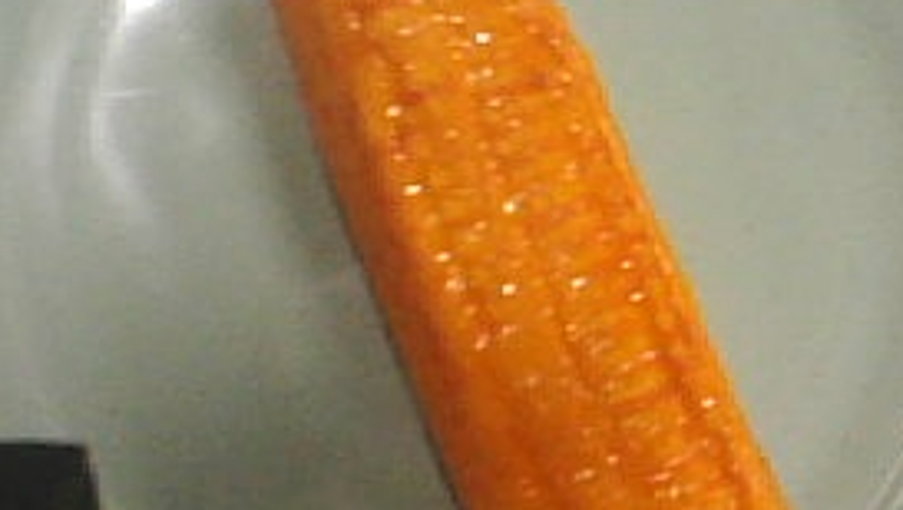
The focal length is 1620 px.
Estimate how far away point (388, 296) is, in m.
0.203
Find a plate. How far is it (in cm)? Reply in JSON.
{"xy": [24, 203], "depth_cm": 22.7}
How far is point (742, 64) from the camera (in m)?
0.256
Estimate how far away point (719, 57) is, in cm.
25.5
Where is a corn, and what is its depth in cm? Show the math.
Position in the image: (613, 485)
Endpoints: (384, 310), (650, 207)
Size in the image = √((650 - 384)² + (310 - 207)²) = 285 px
True size ≈ 3.6 cm
Distance = focal length · true size / size in the image = 1620 · 3.6 / 285 = 20.5 cm
